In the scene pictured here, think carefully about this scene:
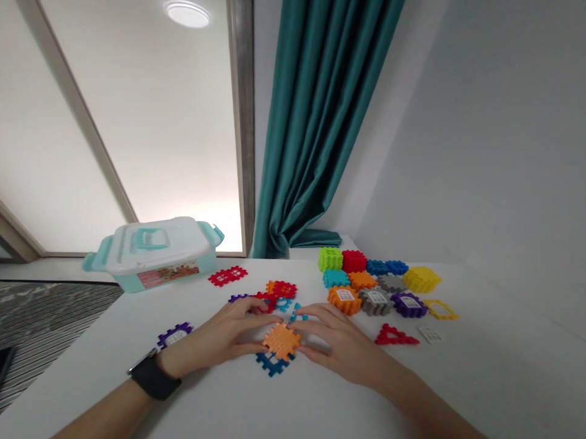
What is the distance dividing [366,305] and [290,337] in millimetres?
186

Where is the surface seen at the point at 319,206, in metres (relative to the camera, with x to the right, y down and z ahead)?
(0.134, -0.093, 1.018)

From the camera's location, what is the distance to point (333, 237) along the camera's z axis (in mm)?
1134

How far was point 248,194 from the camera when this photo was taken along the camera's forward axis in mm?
1053

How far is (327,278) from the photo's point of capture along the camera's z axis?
1.536 ft

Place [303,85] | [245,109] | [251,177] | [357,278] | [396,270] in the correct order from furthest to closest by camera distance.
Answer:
[251,177] > [245,109] > [303,85] > [396,270] > [357,278]

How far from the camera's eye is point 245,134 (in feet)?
2.84

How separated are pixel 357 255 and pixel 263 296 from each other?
0.27 meters

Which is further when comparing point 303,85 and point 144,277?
point 303,85

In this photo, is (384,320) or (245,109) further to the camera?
(245,109)

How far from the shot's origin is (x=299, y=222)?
43.58 inches

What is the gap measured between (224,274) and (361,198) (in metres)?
0.96

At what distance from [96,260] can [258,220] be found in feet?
2.30

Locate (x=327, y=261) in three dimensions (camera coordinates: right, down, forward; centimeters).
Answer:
(8.6, 14.1, 49.7)

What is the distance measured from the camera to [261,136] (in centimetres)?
88.1

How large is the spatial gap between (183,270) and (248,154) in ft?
2.52

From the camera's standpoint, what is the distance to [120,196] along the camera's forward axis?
1048mm

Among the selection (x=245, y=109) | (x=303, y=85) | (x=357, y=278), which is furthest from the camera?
(x=245, y=109)

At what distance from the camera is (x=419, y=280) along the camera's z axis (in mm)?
474

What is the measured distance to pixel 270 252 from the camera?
124.1 centimetres

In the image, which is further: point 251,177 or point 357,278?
point 251,177

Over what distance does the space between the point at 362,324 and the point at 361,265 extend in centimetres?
17.0

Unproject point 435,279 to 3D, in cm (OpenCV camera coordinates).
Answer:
(32.8, 18.7, 47.5)
